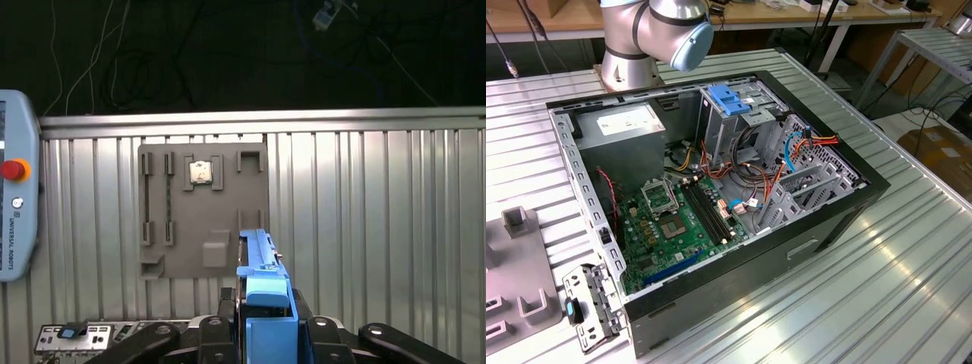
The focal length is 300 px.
The disk at pixel column 264, row 283 and the chip at pixel column 199, row 173 are 357 mm apart.
The vector from the ribbed metal table at pixel column 364, row 228 to the grey fixture plate at pixel column 201, row 213 has a length of 271 mm.
Measured from the camera, the disk at pixel column 264, row 283 is 129 mm away.
The distance from the camera to the chip at pixel column 199, row 173 is 473 mm.
The distance between the lens and the grey fixture plate at pixel column 201, row 213 is 485 mm.
